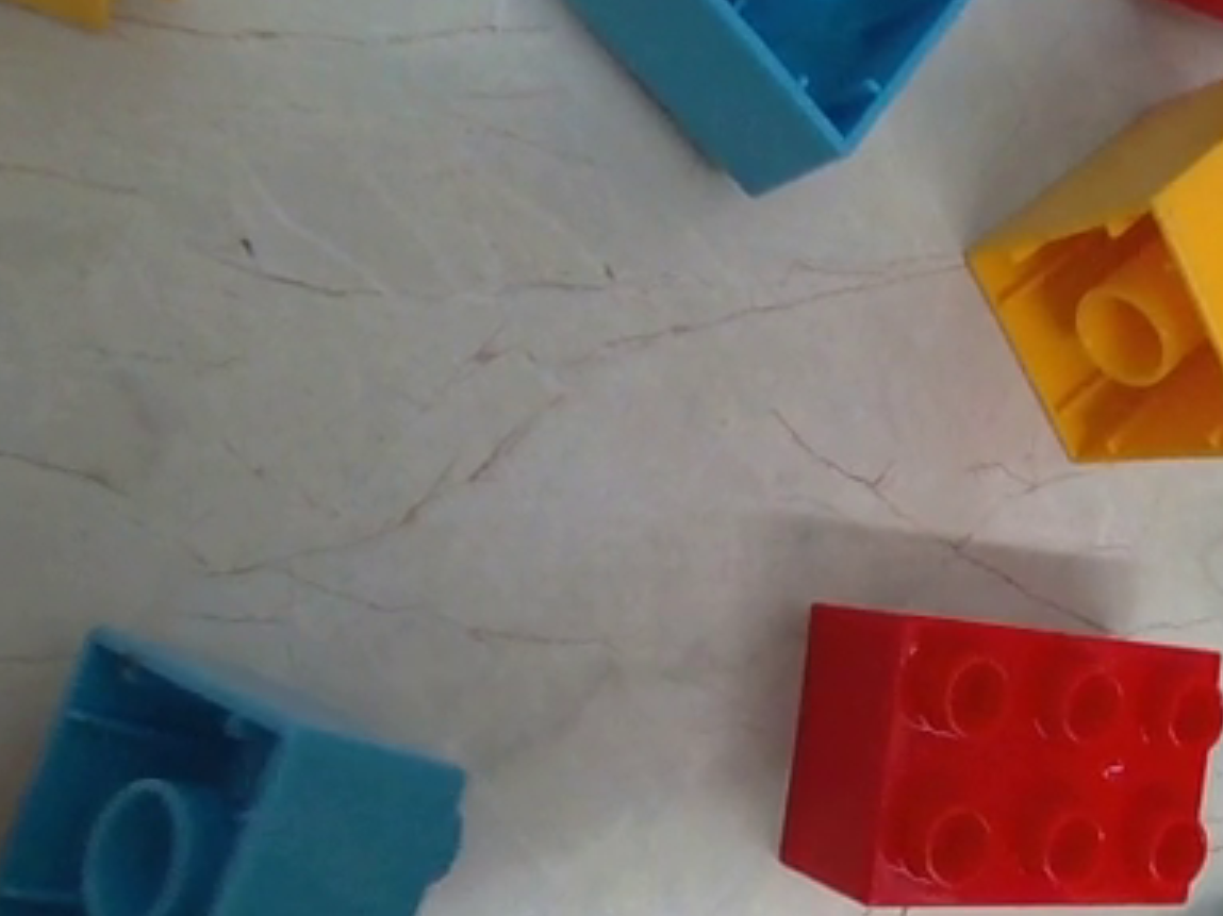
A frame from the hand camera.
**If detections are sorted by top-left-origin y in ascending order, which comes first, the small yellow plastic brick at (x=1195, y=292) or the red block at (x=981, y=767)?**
the small yellow plastic brick

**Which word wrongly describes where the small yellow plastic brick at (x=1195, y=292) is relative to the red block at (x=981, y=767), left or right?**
left

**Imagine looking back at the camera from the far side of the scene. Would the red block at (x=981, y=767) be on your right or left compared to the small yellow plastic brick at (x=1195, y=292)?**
right

